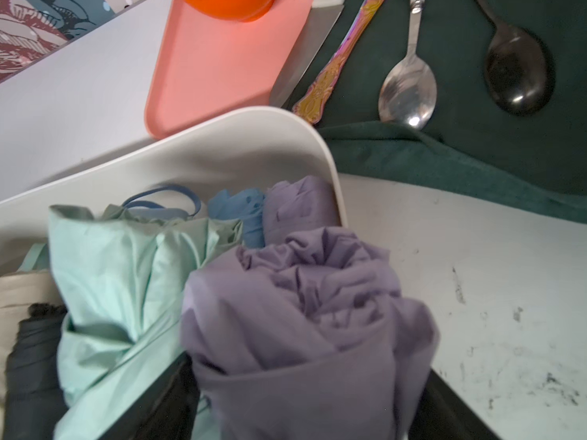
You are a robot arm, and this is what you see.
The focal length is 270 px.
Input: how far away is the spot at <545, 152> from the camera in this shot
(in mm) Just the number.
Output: 156
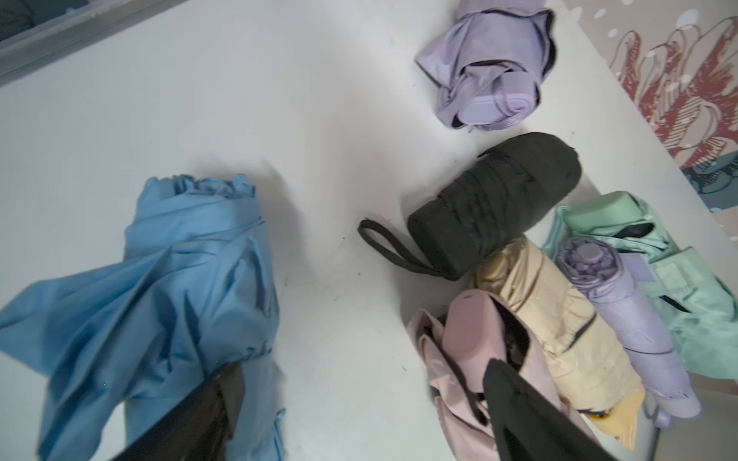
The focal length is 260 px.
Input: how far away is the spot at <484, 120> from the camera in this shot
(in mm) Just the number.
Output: 206
